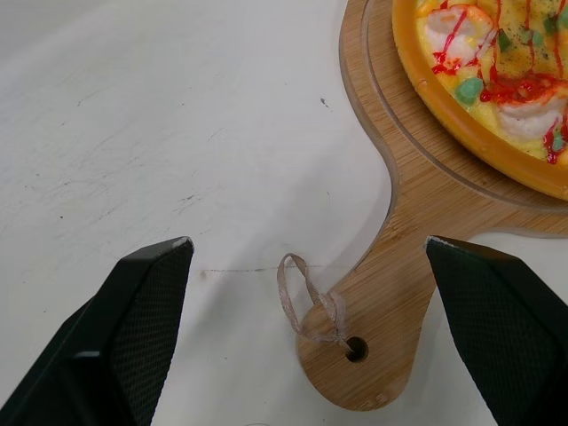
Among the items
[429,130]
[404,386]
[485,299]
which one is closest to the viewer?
[485,299]

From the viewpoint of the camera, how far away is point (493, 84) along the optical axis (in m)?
0.15

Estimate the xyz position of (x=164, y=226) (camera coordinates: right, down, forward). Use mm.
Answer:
(-51, 5, 151)

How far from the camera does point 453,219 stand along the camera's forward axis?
0.15 metres

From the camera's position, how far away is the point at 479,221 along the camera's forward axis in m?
0.15

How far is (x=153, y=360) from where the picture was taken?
73mm

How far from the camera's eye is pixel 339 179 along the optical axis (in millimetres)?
162

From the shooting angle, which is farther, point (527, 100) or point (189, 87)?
point (189, 87)

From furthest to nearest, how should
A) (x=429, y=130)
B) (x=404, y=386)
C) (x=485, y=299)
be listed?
(x=429, y=130), (x=404, y=386), (x=485, y=299)

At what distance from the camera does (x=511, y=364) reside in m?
0.07

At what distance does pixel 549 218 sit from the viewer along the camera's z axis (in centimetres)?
14.9

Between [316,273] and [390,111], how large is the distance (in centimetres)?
8.5

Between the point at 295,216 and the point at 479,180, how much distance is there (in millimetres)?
83

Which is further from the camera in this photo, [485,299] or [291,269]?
[291,269]

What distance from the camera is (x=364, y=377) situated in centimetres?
12.9

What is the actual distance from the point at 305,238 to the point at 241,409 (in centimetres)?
7.2

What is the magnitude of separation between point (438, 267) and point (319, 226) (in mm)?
63

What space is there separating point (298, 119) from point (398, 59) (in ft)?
0.19

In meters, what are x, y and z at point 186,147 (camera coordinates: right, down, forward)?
(-0.045, -0.031, 0.163)

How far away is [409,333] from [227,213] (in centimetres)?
9.0

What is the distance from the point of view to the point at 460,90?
0.482 feet

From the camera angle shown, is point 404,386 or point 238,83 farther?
point 238,83

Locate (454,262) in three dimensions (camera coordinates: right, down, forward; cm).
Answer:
(4.5, 1.2, 8.9)
